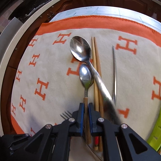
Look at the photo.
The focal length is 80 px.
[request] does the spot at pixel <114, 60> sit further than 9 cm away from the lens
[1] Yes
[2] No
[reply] 1
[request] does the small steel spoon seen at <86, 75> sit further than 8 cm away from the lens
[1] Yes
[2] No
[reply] 1
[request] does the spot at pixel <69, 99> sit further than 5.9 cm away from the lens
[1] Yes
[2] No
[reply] 1
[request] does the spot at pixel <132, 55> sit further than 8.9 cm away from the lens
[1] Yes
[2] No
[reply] 1
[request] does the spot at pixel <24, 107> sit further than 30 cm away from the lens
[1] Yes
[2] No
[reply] 2
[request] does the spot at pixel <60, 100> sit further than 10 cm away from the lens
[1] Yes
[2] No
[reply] 1
